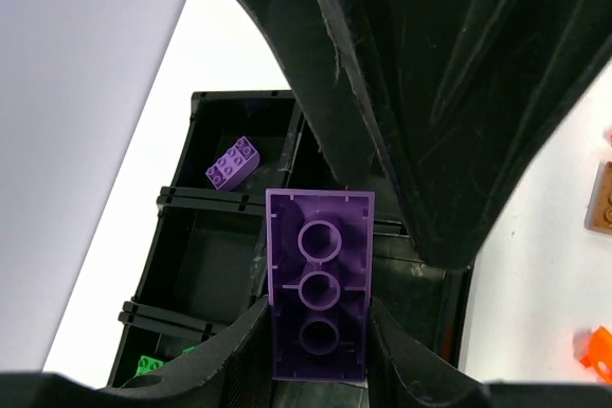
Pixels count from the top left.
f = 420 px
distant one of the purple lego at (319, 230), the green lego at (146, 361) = the green lego
